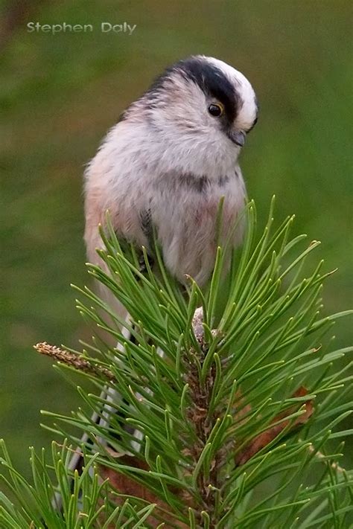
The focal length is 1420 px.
1. Would you say the bird seen at [173, 171] lies more than 12 inches from where the camera is?
(A) Yes (B) No
(A) Yes
2. Looking at this photo, would you say the spot at pixel [134, 299] is nearer to the camera than the spot at pixel [252, 52]?
(A) Yes (B) No
(A) Yes
3. how far between the spot at pixel [252, 52] and the bird seen at [173, 171]
(A) 1.3 inches (B) 2.2 inches
(B) 2.2 inches
4. Any idea how far the spot at pixel [134, 299] is from the spot at pixel [30, 388]?
(A) 6.9 inches (B) 28.6 inches (C) 14.1 inches (D) 3.4 inches
(D) 3.4 inches
5. Could you estimate how far the spot at pixel [30, 388] is from the camera?
(A) 1.5 inches (B) 6.8 inches (C) 14.3 inches (D) 3.2 inches
(C) 14.3 inches
